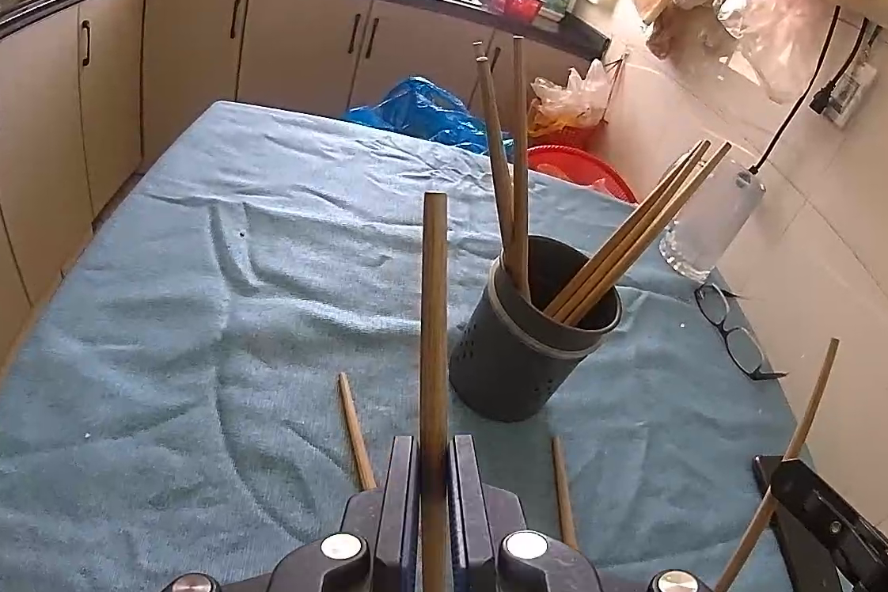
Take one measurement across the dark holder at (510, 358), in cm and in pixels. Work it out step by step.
Physical size ≈ 7.1 cm
Opposite edges: (483, 291), (570, 371)
Apparent size = sqrt((570 - 483)^2 + (371 - 291)^2) = 118 px
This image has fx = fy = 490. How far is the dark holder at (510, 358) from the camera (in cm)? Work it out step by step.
Distance = focal length * physical size / apparent size = 490 * 7.1 / 118 = 29.5 cm
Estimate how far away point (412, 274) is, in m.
0.402
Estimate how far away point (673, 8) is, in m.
0.811
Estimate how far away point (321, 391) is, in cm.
29.7
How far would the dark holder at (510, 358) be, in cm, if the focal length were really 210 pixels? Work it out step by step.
Distance = focal length * physical size / apparent size = 210 * 7.1 / 118 = 12.6 cm
